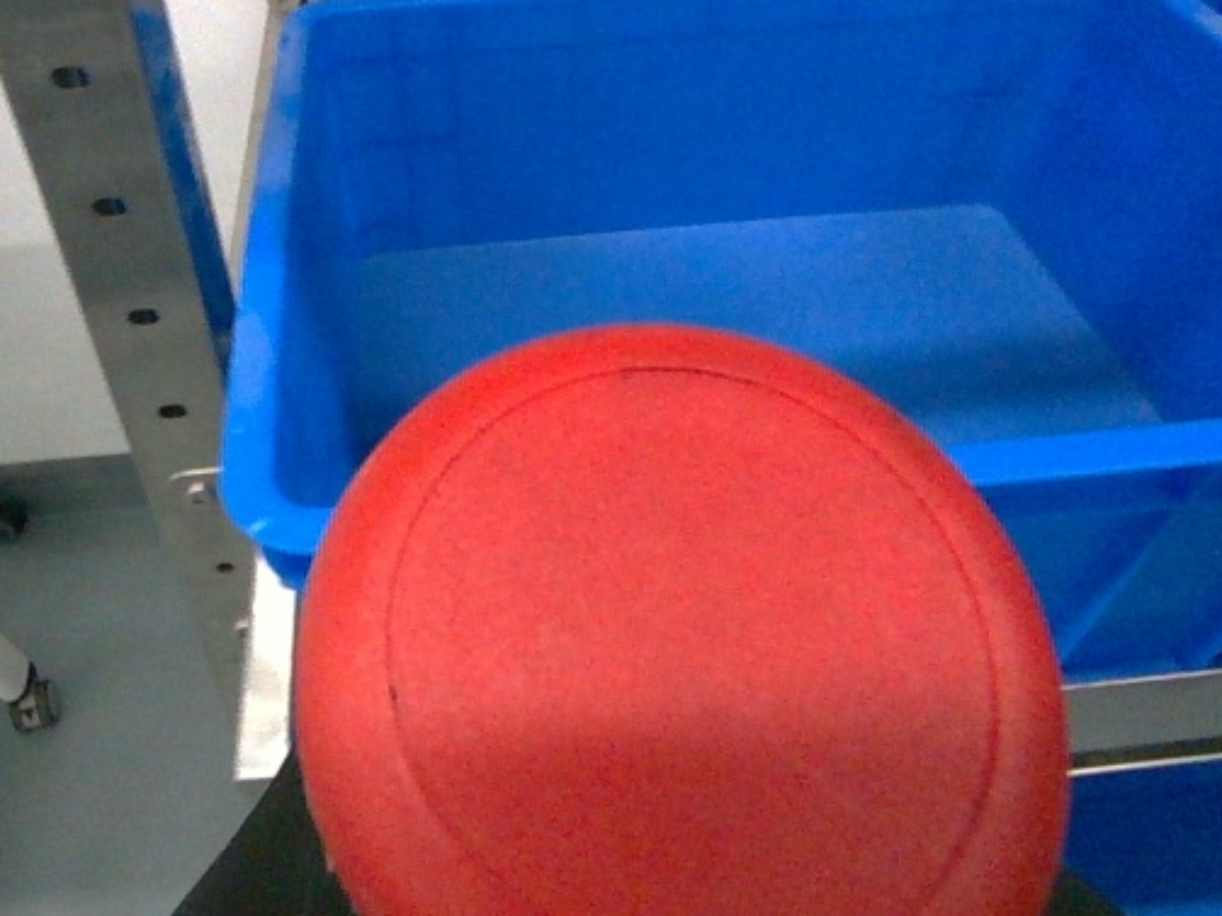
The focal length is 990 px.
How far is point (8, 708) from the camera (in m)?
1.282
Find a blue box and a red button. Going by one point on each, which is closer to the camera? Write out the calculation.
Blue box: at (946, 178), depth ≈ 58.0 cm
Red button: at (671, 647), depth ≈ 6.7 cm
Compare the depths: 6.7 < 58.0
Closer: red button
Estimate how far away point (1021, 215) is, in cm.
57.4
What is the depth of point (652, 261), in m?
0.567
